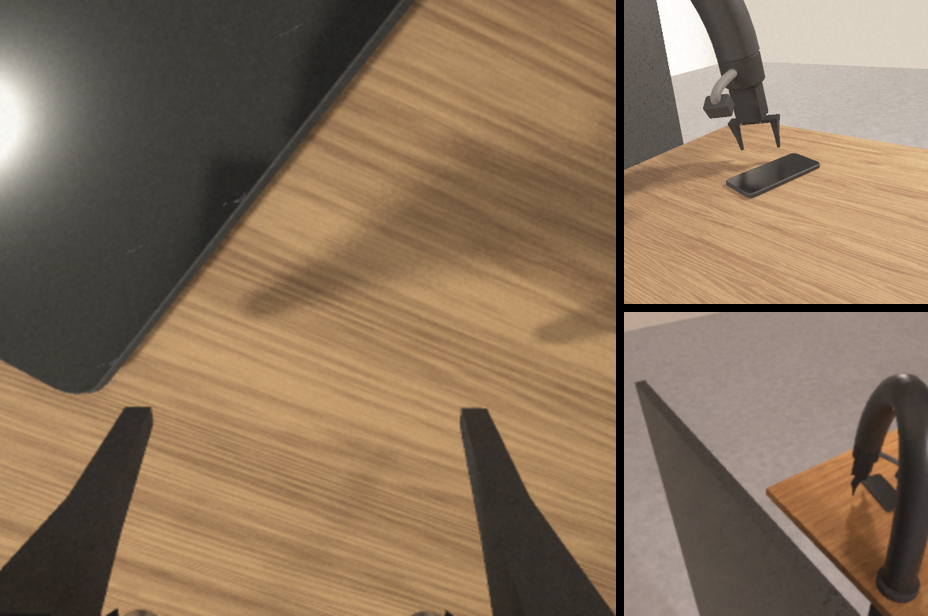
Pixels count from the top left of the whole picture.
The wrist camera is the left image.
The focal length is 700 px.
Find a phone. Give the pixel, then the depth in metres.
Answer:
(106,77), 0.116 metres

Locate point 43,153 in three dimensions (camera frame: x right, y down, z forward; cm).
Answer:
(-4.8, -2.8, 12.6)

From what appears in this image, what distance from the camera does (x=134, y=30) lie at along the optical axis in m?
0.110

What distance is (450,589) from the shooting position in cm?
21.0

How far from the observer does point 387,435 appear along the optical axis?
17.3 centimetres

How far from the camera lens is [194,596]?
0.229 meters

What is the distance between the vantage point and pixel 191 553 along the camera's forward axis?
0.704 feet

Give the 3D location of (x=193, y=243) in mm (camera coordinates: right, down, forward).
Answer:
(-22, -13, 134)

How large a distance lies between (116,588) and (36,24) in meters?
0.182

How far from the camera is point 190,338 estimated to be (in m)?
0.161

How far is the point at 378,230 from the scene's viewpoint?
0.137 m

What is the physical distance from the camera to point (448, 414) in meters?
0.166
